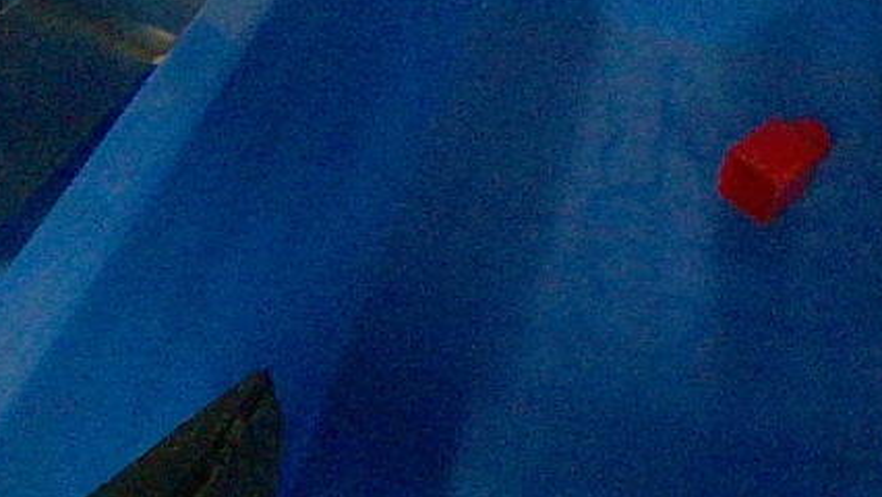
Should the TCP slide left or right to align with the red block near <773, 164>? right
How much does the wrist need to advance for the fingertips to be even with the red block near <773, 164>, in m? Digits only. 0.285
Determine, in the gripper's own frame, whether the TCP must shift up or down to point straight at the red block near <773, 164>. down
